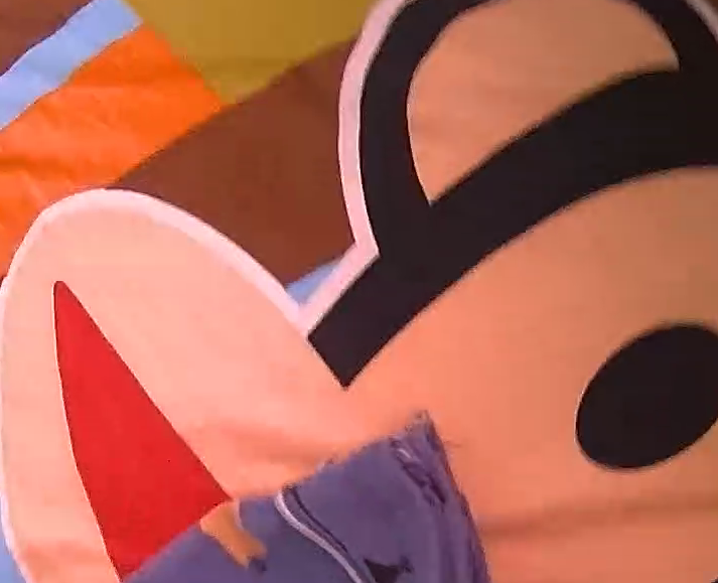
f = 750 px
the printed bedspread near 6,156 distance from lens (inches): 10.1
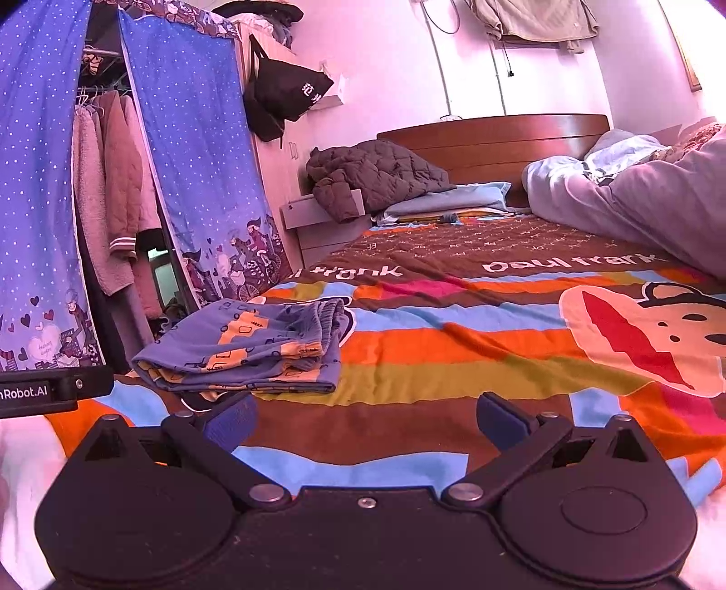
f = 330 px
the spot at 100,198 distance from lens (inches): 27.1
